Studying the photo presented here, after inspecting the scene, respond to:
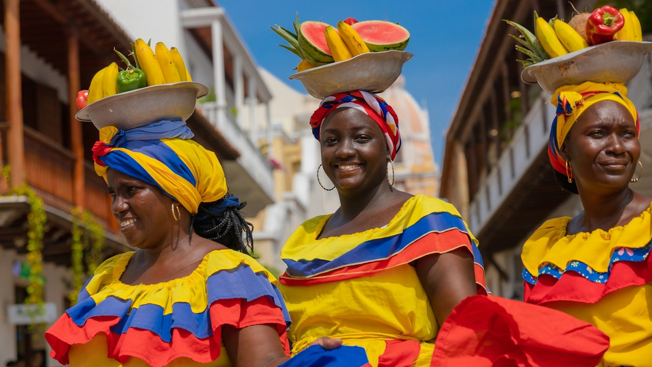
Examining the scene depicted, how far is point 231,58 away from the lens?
93.0ft

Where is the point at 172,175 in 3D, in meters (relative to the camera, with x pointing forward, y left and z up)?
(4.13, 0.57, 0.03)

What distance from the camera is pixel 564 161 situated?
4.39m

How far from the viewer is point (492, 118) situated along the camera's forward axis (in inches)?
1067

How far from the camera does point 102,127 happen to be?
440 cm

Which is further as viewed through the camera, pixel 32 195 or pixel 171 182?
pixel 32 195

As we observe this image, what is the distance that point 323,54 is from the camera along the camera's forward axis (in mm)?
4351

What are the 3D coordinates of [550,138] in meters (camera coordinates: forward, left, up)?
(4.60, -0.93, 0.19)

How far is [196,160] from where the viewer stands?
4.23m

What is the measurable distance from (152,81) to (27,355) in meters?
13.9

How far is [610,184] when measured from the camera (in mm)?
4147

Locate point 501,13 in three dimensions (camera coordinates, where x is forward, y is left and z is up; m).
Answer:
(20.50, -3.24, 3.13)

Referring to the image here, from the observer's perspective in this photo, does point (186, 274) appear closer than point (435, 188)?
Yes

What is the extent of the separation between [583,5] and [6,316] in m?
10.1

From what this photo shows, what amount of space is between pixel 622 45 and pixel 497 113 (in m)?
20.8

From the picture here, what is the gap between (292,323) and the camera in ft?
13.9

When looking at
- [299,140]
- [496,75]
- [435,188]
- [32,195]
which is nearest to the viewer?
[32,195]

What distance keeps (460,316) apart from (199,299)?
1.01 m

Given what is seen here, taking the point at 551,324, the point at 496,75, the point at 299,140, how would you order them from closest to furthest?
the point at 551,324 < the point at 496,75 < the point at 299,140

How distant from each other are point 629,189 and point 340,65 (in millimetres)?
1203

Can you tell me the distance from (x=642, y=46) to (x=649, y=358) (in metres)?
1.22

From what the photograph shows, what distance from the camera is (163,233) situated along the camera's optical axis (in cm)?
418

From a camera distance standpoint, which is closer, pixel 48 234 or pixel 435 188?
pixel 48 234
